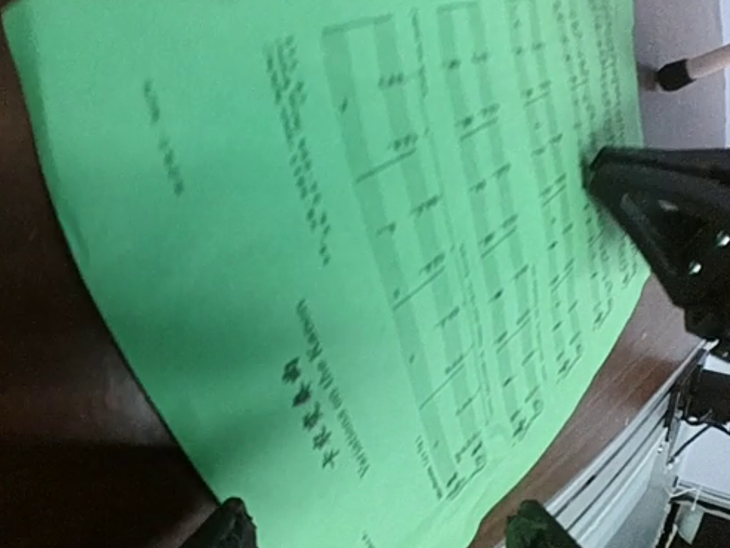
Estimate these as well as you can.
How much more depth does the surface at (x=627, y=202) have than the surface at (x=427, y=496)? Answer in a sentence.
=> The distance from the camera to the surface at (x=627, y=202) exceeds that to the surface at (x=427, y=496) by 44 mm.
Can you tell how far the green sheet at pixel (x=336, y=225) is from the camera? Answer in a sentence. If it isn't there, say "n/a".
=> The image puts the green sheet at pixel (x=336, y=225) at a depth of 114 mm.
